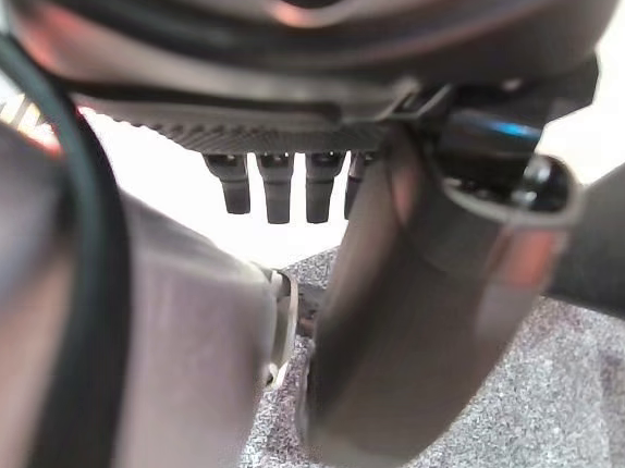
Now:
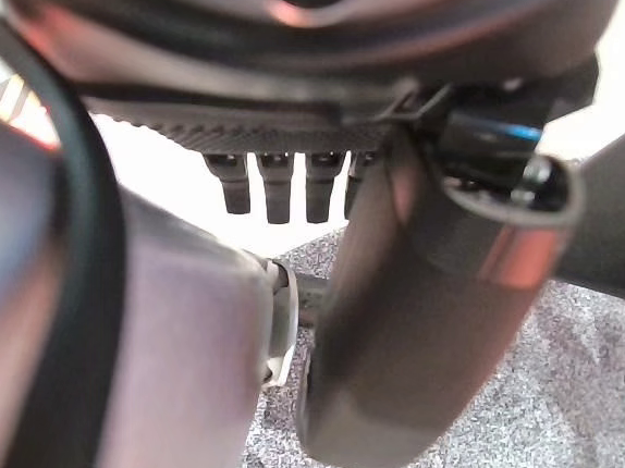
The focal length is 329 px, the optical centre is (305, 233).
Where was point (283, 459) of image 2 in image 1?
out of view
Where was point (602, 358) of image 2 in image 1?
[604, 381]
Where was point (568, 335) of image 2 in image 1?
[571, 357]
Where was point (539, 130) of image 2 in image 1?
on the gripper
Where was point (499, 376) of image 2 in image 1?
[501, 394]
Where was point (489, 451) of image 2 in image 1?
out of view
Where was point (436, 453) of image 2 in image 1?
out of view
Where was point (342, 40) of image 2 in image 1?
on the gripper
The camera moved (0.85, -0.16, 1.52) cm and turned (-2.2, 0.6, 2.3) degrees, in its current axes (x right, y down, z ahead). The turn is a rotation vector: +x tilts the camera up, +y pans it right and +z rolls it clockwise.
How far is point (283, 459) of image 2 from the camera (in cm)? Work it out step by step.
Same point in image 1: out of view, so can't triangulate
Estimated depth ≈ 44.6 cm
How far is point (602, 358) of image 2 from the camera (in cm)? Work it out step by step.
Same point in image 1: (604, 381)
Lens distortion: small
Without the rotation = (604, 381) rotated by (2.2, -0.6, -2.3) degrees = (599, 353)
Parallax in y = 353 − 358 = -5 px, too small to triangulate
Estimated depth ≈ 46.4 cm
